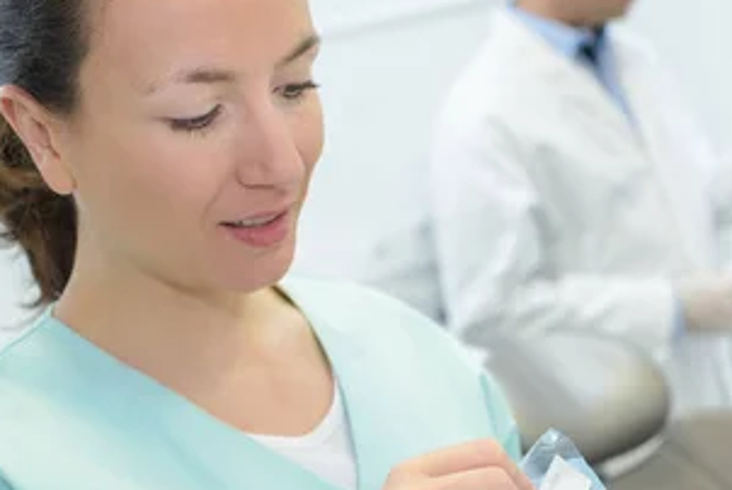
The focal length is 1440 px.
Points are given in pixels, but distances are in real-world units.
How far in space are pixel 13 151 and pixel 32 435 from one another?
0.24 meters

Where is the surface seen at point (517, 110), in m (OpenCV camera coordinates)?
(0.24, -0.21, 2.27)

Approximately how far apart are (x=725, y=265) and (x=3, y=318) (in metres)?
1.40

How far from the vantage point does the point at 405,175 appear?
282 cm

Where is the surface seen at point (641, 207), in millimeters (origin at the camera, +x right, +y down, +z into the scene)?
(451, -62, 2336)

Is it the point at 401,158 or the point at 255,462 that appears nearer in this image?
the point at 255,462

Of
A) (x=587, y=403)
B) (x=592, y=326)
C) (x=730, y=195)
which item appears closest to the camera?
(x=587, y=403)

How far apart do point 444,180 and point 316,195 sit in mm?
503

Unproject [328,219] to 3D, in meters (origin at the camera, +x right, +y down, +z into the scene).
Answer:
(-0.07, -0.05, 2.72)

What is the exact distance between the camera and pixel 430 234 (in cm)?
259

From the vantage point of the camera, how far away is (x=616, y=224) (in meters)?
2.32

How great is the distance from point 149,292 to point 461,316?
132 cm

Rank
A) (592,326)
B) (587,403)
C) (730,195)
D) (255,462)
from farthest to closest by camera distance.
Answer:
(730,195) → (592,326) → (587,403) → (255,462)

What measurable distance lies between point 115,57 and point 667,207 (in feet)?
5.36

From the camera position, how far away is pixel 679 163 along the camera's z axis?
7.96 feet

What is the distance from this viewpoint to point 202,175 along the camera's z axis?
0.86 m

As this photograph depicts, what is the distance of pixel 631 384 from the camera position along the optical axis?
59.9 inches

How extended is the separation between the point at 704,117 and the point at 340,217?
0.84 m

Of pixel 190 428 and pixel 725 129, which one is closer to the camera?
pixel 190 428

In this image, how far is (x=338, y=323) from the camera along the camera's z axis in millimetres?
1069

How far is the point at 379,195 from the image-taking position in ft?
9.14

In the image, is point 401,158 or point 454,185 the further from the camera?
point 401,158

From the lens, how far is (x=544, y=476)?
807 millimetres
